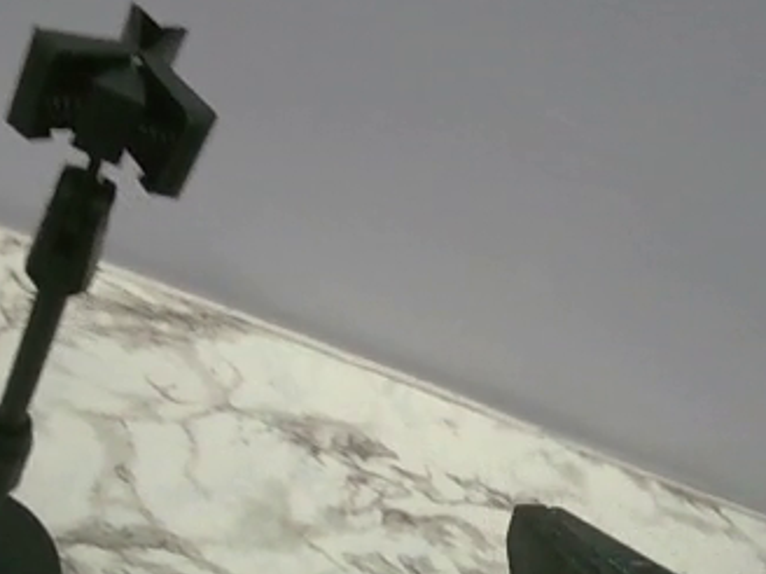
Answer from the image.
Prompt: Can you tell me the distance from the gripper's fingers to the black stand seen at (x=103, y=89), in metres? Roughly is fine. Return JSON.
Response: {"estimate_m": 0.14}

